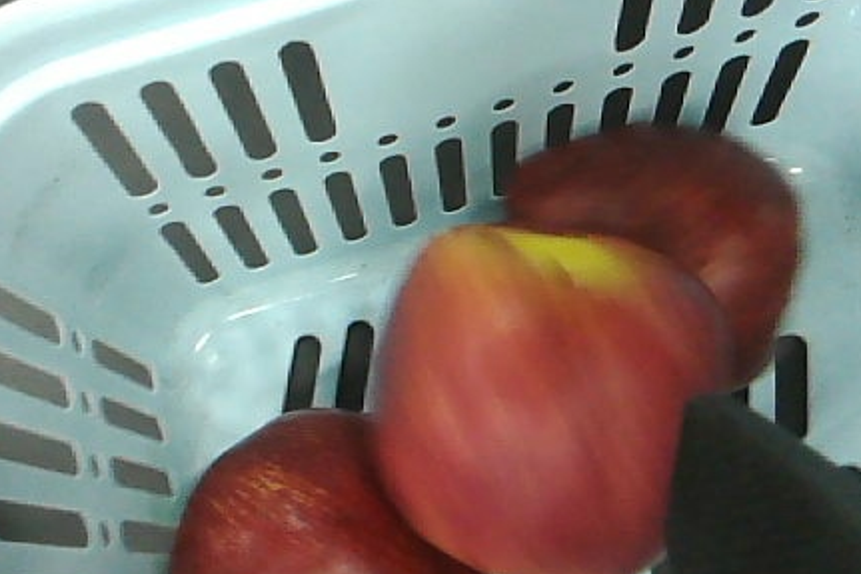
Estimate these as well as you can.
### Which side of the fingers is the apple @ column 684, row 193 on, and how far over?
Something like 0.087 m to the right.

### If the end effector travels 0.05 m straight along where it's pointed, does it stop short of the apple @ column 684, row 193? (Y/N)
Y.

